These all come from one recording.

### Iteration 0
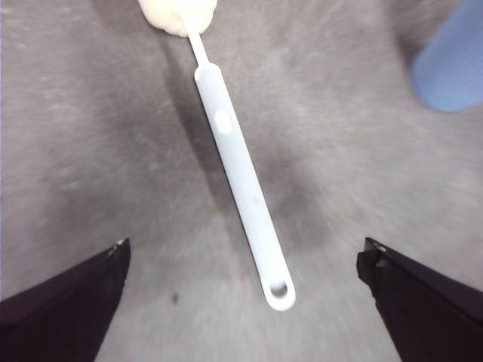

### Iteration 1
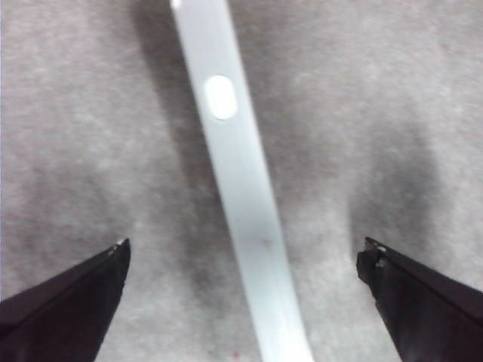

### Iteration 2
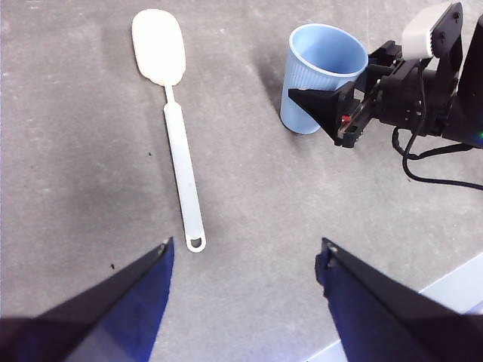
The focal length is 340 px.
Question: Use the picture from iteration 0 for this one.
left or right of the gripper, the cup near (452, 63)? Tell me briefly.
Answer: Right, as far as I can tell.

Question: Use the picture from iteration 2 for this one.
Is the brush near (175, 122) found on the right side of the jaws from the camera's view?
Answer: nope

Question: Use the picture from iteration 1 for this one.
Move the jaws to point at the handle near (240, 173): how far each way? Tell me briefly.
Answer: The move is 0.002 m left and 0.030 m up.

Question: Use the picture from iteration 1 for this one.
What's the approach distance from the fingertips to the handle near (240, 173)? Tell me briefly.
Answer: Looks like 0.006 m.

